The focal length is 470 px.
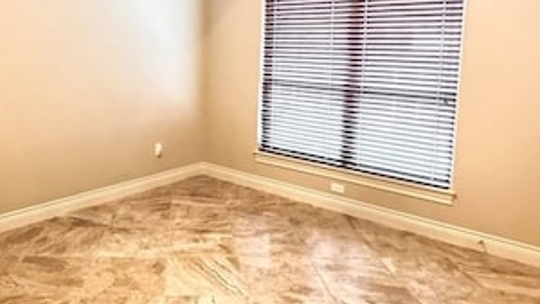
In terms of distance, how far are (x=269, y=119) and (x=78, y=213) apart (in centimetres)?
193

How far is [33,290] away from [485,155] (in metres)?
3.07

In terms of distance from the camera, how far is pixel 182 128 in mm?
4590

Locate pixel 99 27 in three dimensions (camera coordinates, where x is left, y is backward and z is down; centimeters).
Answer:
(141, -358, -102)

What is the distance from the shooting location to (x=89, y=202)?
3.82 meters

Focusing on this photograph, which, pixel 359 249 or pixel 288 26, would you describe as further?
pixel 288 26

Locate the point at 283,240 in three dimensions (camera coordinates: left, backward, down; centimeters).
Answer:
(-6, -355, 62)

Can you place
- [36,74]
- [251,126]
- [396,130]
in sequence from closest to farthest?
[36,74], [396,130], [251,126]

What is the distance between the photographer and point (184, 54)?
441cm

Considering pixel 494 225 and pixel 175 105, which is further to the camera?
pixel 175 105

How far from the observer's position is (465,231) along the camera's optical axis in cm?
371

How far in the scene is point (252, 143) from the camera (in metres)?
4.61

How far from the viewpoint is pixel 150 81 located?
13.6ft

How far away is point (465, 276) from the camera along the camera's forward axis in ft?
10.7

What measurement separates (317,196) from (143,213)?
1522mm

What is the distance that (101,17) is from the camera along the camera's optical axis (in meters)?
3.57

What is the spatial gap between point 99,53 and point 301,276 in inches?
90.3

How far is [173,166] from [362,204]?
179 centimetres

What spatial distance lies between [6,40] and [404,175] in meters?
3.15

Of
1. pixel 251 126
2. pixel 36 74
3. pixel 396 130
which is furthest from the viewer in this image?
pixel 251 126

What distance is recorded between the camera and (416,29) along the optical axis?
11.9ft

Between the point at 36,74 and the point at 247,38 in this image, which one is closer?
the point at 36,74

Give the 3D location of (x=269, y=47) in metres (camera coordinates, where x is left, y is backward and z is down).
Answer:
(0.03, -4.37, -0.99)
